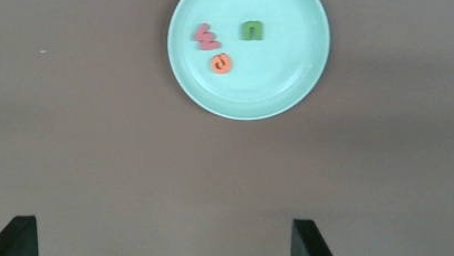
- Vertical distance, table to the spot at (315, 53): 1.8 centimetres
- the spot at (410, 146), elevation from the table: 0.0 centimetres
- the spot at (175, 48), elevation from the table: 1.9 centimetres
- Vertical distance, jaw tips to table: 40.7 centimetres
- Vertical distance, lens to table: 54.8 centimetres
